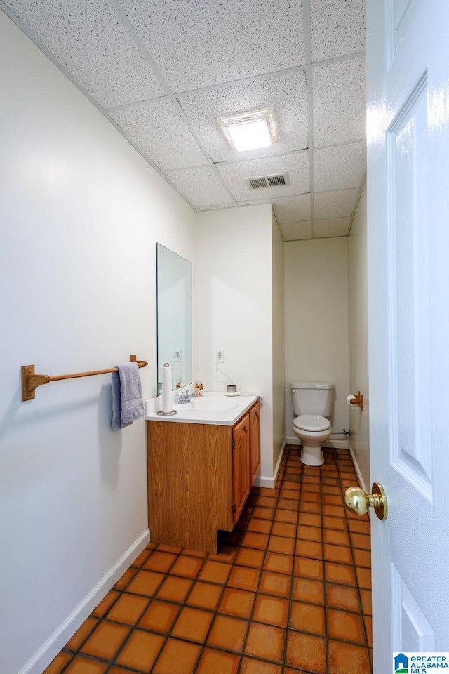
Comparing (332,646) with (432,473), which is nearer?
(432,473)

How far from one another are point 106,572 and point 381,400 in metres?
1.74

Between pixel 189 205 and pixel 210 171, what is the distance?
58 cm

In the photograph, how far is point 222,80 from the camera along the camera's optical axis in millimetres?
1491

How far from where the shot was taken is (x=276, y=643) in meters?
1.38

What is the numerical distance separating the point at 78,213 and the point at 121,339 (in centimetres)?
69

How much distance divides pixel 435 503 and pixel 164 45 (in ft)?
5.73

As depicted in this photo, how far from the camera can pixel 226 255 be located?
293 centimetres

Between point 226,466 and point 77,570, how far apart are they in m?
0.88

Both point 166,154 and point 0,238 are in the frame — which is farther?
point 166,154

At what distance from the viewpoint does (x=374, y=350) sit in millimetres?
726

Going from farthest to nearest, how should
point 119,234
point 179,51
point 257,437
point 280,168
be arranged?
point 257,437
point 280,168
point 119,234
point 179,51

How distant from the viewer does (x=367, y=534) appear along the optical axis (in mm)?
2131

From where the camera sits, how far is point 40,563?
1.27 meters

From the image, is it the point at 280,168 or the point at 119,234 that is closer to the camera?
the point at 119,234

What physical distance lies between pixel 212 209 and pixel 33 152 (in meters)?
1.86

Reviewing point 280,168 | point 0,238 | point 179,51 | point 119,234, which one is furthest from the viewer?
point 280,168

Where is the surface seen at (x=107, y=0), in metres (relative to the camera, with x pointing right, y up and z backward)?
(-0.41, 1.19, -1.14)

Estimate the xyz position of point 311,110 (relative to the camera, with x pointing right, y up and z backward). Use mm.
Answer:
(457, 1184, -1690)

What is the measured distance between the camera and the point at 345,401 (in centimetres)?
374

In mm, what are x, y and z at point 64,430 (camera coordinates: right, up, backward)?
(-703, -408, -1417)

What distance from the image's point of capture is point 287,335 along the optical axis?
12.9 feet

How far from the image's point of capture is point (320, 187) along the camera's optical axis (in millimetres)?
2543
